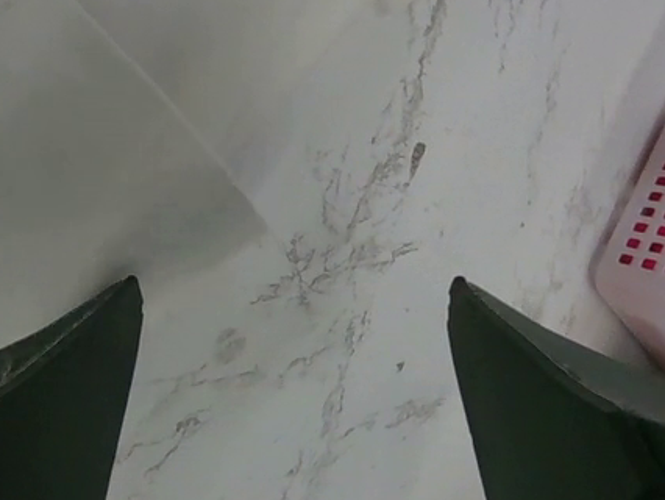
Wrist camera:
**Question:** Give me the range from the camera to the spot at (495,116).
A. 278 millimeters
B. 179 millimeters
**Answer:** A.

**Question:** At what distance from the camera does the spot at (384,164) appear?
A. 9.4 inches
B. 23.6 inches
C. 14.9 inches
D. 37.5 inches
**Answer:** A.

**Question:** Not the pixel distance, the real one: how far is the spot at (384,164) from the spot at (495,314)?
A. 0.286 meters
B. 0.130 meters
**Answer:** B.

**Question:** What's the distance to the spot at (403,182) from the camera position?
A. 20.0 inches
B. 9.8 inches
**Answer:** B.

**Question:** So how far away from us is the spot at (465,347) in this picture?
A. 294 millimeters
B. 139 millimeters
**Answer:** B.

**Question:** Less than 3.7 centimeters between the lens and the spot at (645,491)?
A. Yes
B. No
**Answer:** B.

